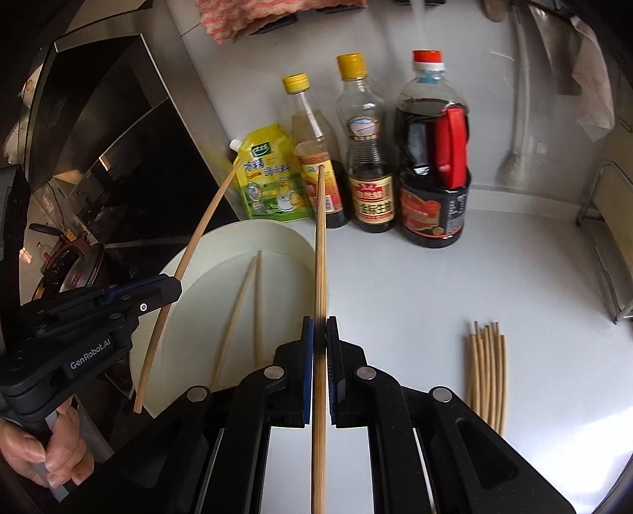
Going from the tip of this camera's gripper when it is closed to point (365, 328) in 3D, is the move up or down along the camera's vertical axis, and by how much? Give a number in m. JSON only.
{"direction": "down", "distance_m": 0.033}

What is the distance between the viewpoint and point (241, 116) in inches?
13.15

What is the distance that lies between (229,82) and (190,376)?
441 millimetres

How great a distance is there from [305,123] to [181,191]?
0.269 metres

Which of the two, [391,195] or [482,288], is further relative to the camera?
[391,195]

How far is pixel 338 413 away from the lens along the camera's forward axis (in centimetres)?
6.7

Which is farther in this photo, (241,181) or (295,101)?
(241,181)

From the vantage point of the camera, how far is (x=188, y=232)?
489 mm

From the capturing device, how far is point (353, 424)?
0.068 m

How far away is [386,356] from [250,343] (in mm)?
160

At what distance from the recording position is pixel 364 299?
0.994ft

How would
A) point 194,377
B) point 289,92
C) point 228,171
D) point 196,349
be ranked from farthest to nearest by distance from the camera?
point 228,171, point 196,349, point 194,377, point 289,92

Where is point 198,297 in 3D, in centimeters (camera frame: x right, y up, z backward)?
(-18.7, -4.4, -34.6)

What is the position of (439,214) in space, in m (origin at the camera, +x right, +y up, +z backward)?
(0.152, 0.069, -0.271)

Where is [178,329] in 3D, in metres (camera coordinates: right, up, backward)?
(-0.213, -0.091, -0.319)

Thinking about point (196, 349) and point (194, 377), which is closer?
point (194, 377)

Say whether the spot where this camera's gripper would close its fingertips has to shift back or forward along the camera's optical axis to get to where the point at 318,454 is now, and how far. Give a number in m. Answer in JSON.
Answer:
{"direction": "back", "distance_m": 0.035}

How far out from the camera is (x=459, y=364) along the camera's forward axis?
21.9 cm

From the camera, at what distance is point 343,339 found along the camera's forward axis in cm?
27.7

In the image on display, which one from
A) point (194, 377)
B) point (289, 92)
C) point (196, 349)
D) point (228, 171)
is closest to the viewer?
point (289, 92)

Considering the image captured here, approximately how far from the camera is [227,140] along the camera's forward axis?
369 millimetres

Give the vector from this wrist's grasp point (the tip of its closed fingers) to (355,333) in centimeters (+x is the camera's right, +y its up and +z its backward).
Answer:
(4.3, -3.8, -14.9)

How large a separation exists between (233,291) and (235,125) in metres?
0.282

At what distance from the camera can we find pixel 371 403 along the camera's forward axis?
0.067m

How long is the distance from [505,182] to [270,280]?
0.408 metres

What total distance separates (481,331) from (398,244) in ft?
0.569

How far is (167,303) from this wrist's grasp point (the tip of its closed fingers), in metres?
0.109
